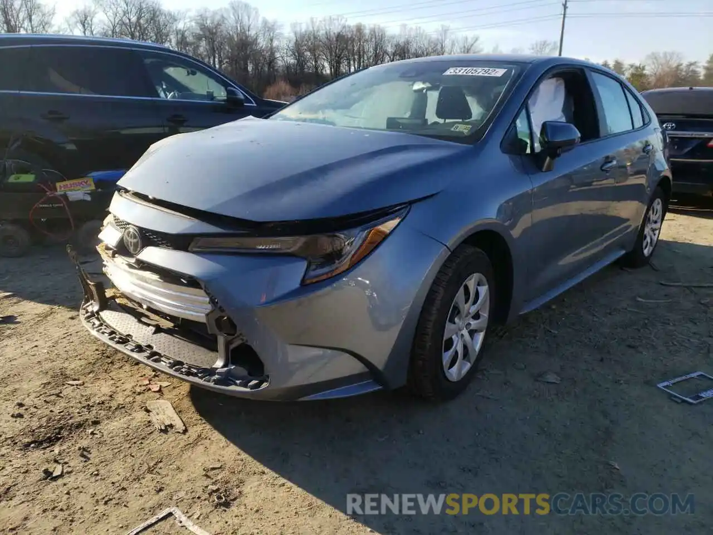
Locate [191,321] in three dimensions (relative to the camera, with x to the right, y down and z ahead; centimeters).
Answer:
(-67, 22, 234)

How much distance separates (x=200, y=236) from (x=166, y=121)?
393cm

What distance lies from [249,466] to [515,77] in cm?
249

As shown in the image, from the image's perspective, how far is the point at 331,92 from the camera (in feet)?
12.7

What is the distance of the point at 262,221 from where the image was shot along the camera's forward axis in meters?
2.16

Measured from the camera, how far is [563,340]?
361 cm

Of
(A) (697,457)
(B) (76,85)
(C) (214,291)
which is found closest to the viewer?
(C) (214,291)

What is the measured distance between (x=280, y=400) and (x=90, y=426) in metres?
0.99

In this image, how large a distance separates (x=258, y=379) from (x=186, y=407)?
750 mm

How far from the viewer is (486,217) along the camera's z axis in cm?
268

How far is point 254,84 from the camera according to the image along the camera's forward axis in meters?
73.4

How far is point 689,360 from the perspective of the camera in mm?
3383

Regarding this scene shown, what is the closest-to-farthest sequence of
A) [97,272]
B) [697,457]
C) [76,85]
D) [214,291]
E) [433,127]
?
[214,291]
[697,457]
[433,127]
[97,272]
[76,85]

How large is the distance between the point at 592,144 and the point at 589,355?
137cm

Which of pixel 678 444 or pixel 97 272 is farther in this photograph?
pixel 97 272

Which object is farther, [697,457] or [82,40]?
[82,40]

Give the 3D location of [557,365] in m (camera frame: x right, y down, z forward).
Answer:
(1.15, 0.56, 3.28)

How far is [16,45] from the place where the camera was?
496cm

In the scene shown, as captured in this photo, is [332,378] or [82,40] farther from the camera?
[82,40]

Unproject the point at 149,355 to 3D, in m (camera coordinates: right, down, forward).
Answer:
(-0.87, 0.37, 2.42)

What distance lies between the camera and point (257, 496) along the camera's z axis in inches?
85.6

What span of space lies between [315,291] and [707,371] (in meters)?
2.49

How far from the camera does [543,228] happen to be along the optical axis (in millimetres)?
3180
